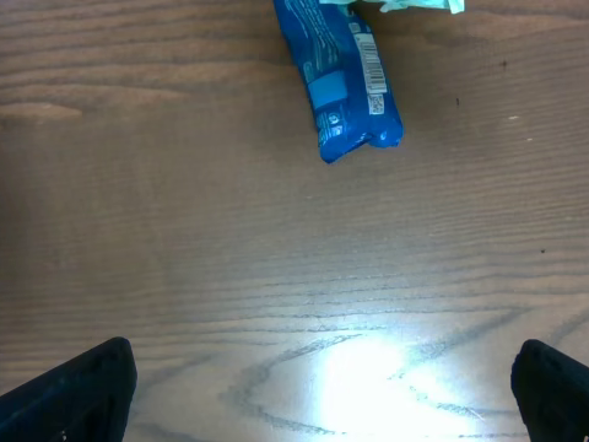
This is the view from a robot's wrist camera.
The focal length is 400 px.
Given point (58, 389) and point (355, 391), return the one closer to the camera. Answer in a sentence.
Looking at point (58, 389) and point (355, 391), what sits nearer the lens is point (58, 389).
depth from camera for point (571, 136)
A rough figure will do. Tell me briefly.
Point (571, 136) is at a depth of 25 cm.
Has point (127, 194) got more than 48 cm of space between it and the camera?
No
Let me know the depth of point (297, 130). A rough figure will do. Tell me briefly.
The photo places point (297, 130) at a depth of 27 cm.
